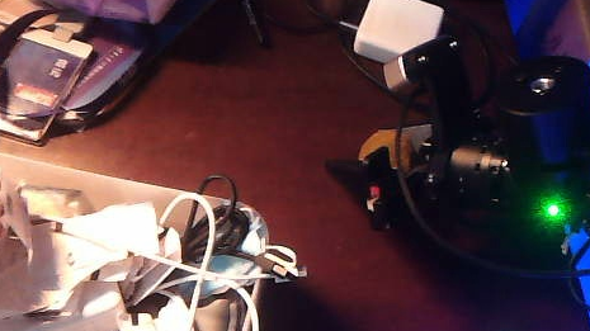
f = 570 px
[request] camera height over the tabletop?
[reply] 46.4 cm
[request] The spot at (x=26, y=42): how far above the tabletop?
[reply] 1.5 cm
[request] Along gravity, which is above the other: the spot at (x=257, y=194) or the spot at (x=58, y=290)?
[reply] The spot at (x=58, y=290)
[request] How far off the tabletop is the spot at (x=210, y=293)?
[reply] 5.8 cm
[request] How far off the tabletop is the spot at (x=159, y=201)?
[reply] 7.0 cm
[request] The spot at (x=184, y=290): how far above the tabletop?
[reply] 5.3 cm
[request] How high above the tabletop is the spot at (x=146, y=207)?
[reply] 6.6 cm
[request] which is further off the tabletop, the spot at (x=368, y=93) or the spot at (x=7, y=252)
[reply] The spot at (x=7, y=252)
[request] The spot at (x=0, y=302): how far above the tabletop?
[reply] 8.5 cm
